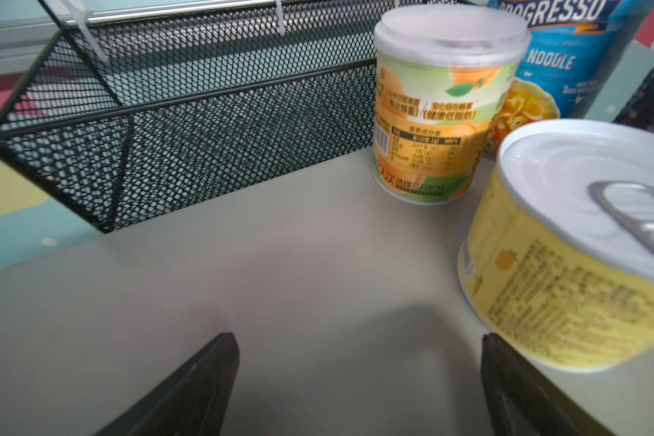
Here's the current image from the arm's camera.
1. How far must the arm move sideways so the gripper is aligned with the yellow-labelled can near x=567, y=285?
A: 6.4 cm left
B: 6.4 cm right
B
2. in my own camera frame should I move up or down so I'm pointing straight at the yellow-labelled can near x=567, y=285
A: up
B: down
A
